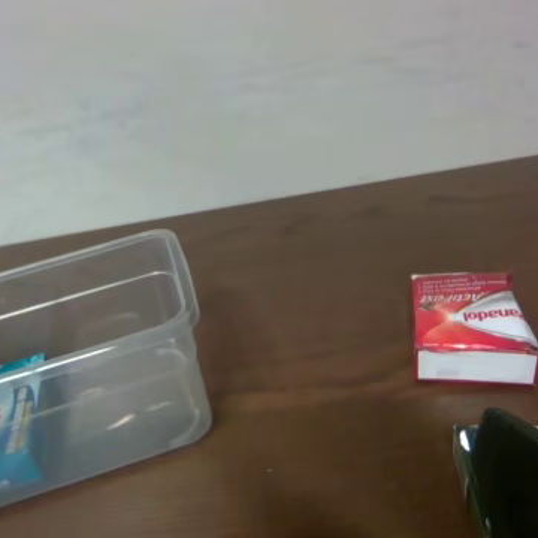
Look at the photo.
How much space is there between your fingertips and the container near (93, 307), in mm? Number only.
304

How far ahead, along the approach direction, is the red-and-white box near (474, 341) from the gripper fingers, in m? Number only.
0.178

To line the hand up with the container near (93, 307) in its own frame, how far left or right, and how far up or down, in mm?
111 to the left / 114 down

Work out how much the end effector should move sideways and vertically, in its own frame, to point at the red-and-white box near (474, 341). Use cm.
14.6 to the right / 9.2 down

